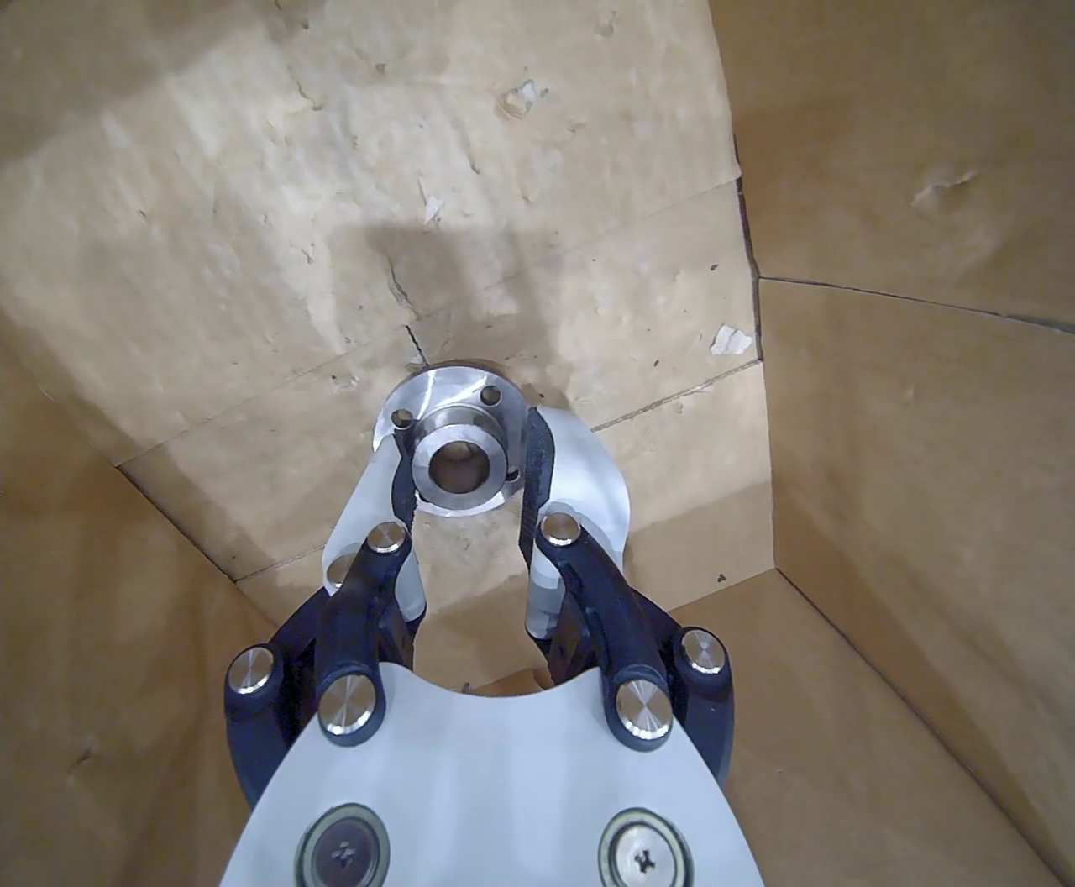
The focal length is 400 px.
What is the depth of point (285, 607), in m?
0.17
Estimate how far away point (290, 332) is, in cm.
12.0
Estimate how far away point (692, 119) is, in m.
0.11
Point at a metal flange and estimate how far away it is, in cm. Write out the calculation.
Pixel: (457, 449)
Endpoints: (444, 516), (454, 364)
Span in pixels = sqrt((454 - 444)^2 + (516 - 364)^2) = 152 px
True span: about 4.9 cm
Depth = focal length * true span / span in pixels = 400 * 4.9 / 152 = 12.9 cm
